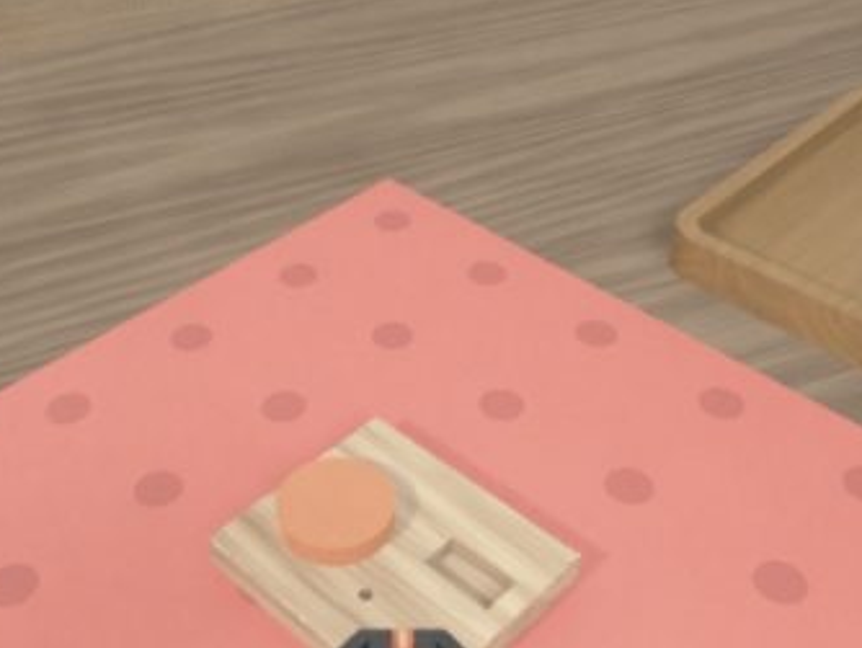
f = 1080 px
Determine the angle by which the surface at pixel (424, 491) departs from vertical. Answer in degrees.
90
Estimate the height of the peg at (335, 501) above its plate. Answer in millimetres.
9
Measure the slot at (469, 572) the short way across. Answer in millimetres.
14
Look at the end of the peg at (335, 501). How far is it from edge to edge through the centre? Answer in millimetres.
38
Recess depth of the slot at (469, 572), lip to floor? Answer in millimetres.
7
